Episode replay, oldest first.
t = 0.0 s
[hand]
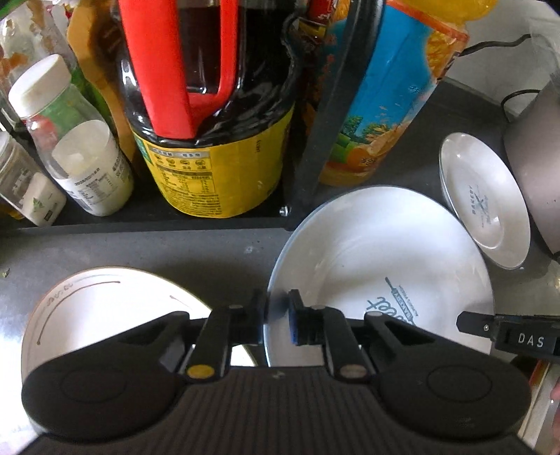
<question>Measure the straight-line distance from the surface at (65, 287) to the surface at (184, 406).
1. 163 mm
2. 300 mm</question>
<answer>1</answer>
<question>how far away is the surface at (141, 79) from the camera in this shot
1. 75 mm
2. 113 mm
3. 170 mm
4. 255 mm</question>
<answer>1</answer>
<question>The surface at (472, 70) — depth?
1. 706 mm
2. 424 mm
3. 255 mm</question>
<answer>3</answer>
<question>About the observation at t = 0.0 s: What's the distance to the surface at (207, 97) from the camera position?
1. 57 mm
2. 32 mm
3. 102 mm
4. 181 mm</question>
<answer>3</answer>
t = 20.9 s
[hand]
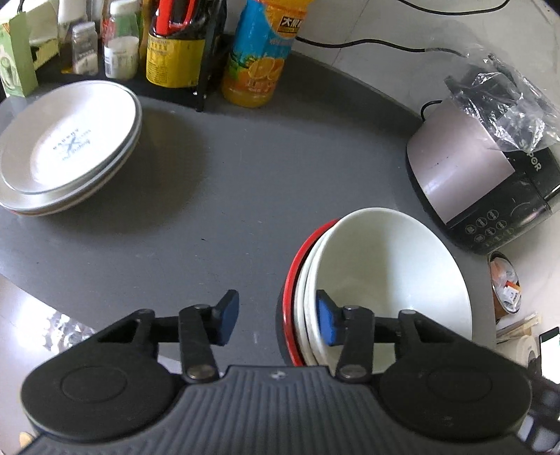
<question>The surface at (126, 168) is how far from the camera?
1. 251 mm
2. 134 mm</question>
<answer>1</answer>
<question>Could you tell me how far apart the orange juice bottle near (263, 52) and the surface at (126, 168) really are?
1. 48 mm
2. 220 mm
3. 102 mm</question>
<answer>2</answer>
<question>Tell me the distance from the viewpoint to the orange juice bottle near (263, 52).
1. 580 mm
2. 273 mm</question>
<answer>2</answer>
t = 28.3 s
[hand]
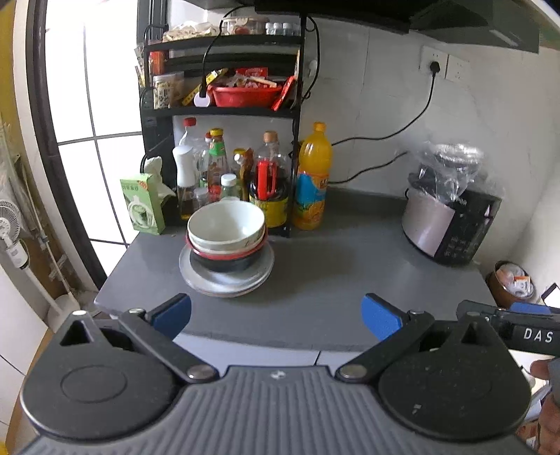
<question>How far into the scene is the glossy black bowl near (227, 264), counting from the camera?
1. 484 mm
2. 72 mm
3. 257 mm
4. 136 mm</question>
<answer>1</answer>
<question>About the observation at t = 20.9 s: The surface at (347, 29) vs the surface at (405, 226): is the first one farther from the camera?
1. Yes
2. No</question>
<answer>1</answer>
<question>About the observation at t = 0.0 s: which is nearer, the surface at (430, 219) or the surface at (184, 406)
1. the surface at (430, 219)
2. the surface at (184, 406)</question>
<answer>2</answer>
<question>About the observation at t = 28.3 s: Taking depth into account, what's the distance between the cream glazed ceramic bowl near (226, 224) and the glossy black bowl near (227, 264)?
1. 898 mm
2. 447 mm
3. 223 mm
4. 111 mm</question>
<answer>4</answer>
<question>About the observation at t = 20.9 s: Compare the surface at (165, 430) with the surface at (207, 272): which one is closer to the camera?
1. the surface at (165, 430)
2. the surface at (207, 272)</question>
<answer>1</answer>
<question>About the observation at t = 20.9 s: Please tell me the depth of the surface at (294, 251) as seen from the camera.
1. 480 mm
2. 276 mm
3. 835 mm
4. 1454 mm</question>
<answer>2</answer>
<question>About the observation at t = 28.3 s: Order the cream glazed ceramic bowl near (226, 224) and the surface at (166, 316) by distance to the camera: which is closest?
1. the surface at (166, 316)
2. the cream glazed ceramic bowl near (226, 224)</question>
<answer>1</answer>
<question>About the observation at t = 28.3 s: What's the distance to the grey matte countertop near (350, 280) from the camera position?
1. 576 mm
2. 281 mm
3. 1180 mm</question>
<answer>1</answer>
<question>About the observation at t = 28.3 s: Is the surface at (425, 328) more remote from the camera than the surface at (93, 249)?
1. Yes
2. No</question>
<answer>2</answer>
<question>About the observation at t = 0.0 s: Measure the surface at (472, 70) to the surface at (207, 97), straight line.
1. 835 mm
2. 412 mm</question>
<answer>2</answer>
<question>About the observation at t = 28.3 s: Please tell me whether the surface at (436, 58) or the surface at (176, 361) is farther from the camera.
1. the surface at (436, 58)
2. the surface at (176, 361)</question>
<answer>1</answer>
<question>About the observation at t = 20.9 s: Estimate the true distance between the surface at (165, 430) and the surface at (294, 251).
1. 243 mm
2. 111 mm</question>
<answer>1</answer>
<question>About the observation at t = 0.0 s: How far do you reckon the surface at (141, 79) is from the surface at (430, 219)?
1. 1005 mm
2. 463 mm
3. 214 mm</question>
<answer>3</answer>
